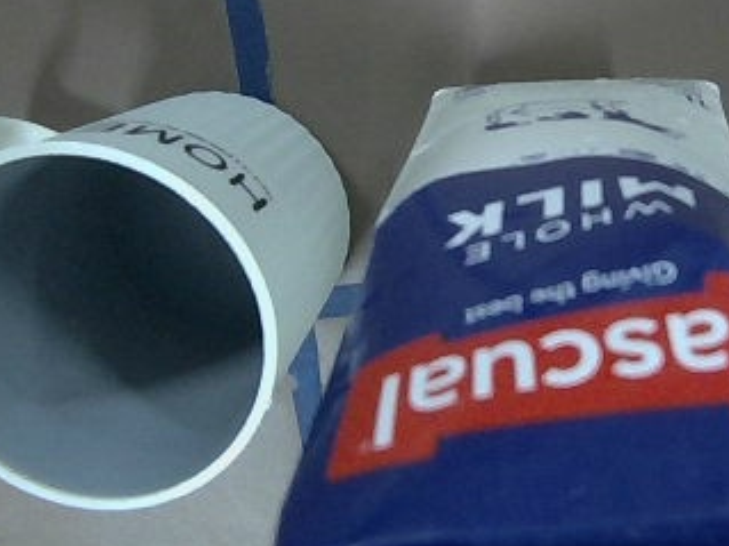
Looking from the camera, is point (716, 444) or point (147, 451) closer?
point (716, 444)

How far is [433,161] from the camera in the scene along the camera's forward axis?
203mm

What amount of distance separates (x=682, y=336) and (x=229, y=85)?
0.674 ft

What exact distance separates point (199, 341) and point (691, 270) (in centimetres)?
20.2

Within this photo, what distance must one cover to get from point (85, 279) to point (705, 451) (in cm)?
22.2

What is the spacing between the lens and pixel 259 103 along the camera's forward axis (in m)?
0.304

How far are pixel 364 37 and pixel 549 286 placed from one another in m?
0.167

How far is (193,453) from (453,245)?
11.3 centimetres

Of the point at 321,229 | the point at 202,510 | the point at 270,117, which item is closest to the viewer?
the point at 321,229

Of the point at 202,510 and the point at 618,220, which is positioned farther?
the point at 202,510

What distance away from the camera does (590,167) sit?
0.184m

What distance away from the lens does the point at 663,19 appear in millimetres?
282

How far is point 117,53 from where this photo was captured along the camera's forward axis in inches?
12.38

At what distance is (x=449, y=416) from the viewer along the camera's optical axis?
0.432 feet

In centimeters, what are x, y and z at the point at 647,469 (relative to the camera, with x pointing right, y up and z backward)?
(3.1, -2.2, -11.7)

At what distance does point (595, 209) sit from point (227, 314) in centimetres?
18.2

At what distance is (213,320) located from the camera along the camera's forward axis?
1.084ft

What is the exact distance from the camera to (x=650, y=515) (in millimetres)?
113

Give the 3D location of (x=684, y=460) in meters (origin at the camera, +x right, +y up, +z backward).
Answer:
(0.036, -0.021, -0.116)

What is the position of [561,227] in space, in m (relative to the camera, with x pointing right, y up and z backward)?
(0.031, 0.007, -0.165)

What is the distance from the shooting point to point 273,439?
0.346 meters

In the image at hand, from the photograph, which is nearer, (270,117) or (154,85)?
(270,117)

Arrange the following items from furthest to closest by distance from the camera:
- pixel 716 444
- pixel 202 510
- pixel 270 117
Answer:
pixel 202 510 → pixel 270 117 → pixel 716 444
